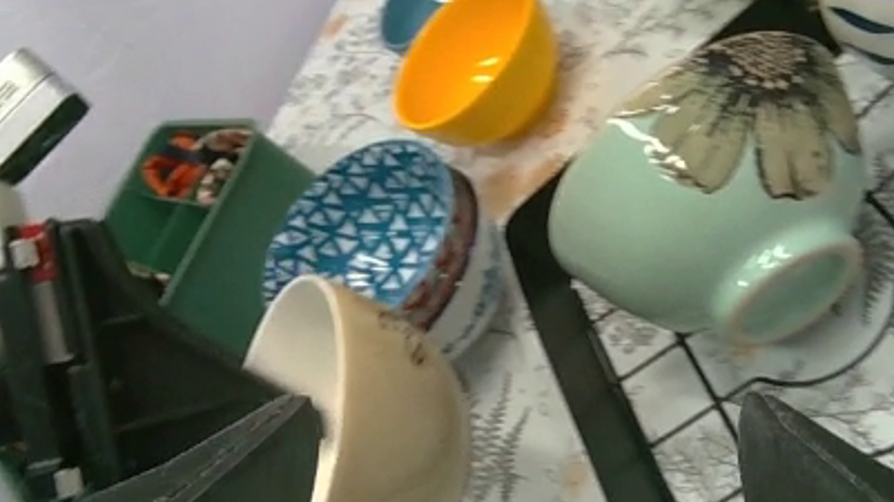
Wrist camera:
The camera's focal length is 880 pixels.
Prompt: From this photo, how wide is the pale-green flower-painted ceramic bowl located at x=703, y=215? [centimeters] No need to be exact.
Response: 10 cm.

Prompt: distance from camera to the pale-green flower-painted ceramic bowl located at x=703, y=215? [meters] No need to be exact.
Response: 0.27 m.

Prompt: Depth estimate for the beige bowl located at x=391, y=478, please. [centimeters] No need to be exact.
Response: 27 cm.

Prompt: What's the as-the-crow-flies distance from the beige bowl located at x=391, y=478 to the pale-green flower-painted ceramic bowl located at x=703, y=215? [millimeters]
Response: 124 mm.

